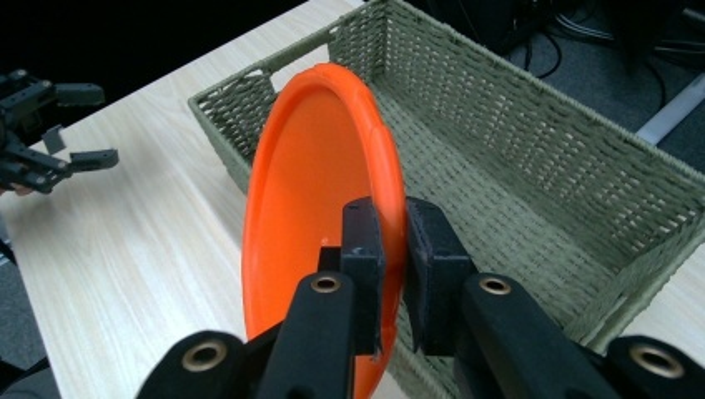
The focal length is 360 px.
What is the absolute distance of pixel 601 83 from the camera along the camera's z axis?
147.0cm

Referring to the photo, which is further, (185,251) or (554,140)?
(185,251)

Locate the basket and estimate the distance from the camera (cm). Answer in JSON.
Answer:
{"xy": [534, 177], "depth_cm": 40.5}

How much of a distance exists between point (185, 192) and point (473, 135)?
36.1 cm

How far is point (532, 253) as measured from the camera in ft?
1.212

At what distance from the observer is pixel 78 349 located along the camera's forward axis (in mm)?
356

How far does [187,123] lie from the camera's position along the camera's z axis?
1.652ft

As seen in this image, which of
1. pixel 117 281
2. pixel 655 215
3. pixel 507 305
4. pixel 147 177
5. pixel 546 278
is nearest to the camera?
pixel 507 305

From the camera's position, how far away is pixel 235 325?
0.358 metres

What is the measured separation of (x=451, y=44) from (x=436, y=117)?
103 mm

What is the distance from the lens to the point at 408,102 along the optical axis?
0.486 m

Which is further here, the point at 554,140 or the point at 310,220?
the point at 554,140

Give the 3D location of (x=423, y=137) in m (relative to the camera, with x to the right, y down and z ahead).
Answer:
(0.090, -0.078, 0.456)

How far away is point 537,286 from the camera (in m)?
0.352

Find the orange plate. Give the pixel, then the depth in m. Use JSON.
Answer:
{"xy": [311, 200], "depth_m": 0.200}

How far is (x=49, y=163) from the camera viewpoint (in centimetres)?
34.4

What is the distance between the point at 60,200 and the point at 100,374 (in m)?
0.238

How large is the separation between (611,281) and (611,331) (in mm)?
147

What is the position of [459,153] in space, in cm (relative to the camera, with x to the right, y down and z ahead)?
(13.1, -5.5, 43.9)
